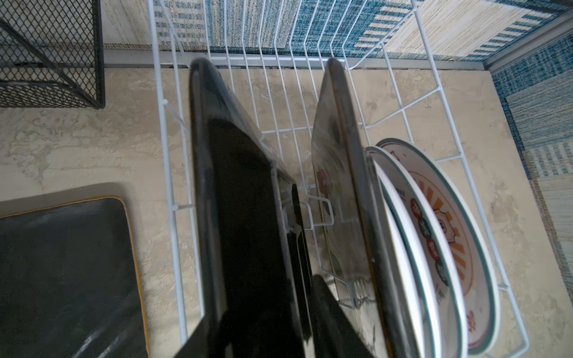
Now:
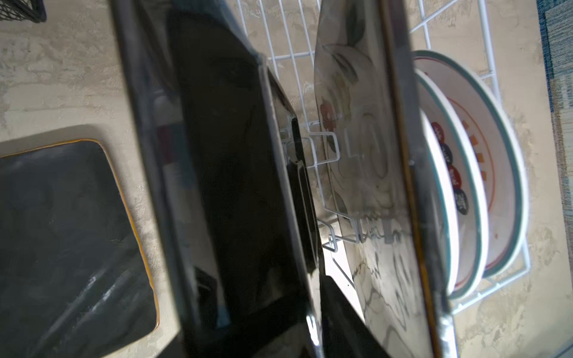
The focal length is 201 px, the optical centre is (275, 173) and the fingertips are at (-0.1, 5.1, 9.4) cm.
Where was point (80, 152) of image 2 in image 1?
[102, 208]
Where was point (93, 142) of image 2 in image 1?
[116, 199]
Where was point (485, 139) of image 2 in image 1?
[457, 216]
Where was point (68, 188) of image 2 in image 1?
[85, 241]
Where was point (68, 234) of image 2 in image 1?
[74, 288]
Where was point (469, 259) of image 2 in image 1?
[455, 340]
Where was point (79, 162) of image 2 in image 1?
[100, 218]
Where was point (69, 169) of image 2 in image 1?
[89, 223]
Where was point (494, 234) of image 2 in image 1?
[477, 309]
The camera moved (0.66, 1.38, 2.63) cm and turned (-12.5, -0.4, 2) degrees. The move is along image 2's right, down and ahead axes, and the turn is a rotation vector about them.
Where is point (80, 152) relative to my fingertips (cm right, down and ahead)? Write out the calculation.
Match in image 1: (102, 208)
Lens distortion: small
With the camera's turn undone = (102, 208) rotated by (12.5, 0.4, -2) degrees = (108, 170)
Disparity in x = 108 - 80 = 28 px
Pixels from centre = 108 - 275 = -167 px
Depth = (focal length * move right - pixels from centre * move ahead) / disparity = (201 * 0.66 - (-167) * 2.63) / 28 = (132.66 - (-439.21)) / 28 = 571.87 / 28 = 20.4 cm
Right of the camera ≈ -19.8 cm
Down from the camera ≈ -1.9 cm
From the fingertips = (right, down, depth) - fingertips = (-19.8, -1.9, 20.4) - (-0.1, 5.1, 9.4) = (-19.7, -7.0, 11.0) cm
Between the fingers? no
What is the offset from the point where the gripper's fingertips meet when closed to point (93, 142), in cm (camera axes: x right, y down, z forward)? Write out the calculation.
Match in image 1: (116, 199)
Lens distortion: small
With the camera's turn undone = (116, 199) rotated by (12.5, 0.4, -2) degrees = (120, 160)
Disparity in x = 120 - 93 = 27 px
Pixels from centre = 120 - 275 = -155 px
Depth = (focal length * move right - pixels from centre * move ahead) / disparity = (201 * 0.66 - (-155) * 2.63) / 27 = (132.66 - (-407.65)) / 27 = 540.31 / 27 = 20.0 cm
Right of the camera ≈ -18.2 cm
Down from the camera ≈ -2.8 cm
From the fingertips = (right, down, depth) - fingertips = (-18.2, -2.8, 20.0) - (-0.1, 5.1, 9.4) = (-18.1, -7.9, 10.6) cm
Between the fingers? no
